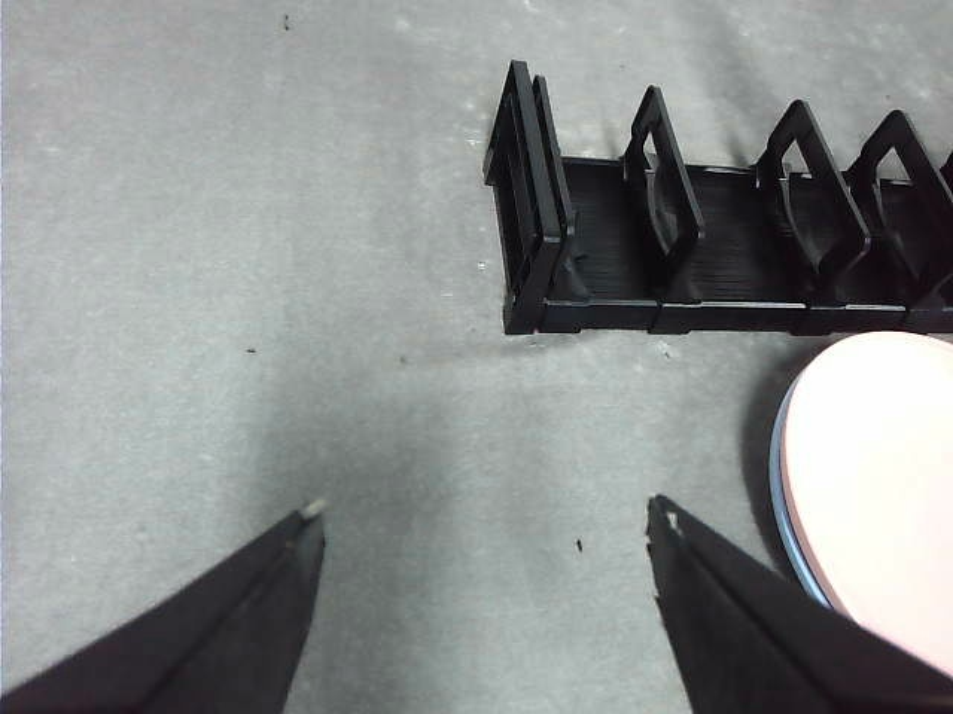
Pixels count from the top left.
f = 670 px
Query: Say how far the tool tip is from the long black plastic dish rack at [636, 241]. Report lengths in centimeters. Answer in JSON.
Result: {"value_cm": 30.8}
